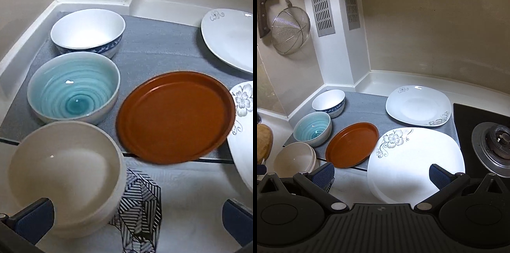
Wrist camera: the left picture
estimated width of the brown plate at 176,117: 15.1 centimetres
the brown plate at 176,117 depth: 32.5 centimetres
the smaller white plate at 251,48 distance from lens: 44.2 centimetres
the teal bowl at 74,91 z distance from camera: 36.6 centimetres
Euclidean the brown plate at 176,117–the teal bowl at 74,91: 15.5 centimetres
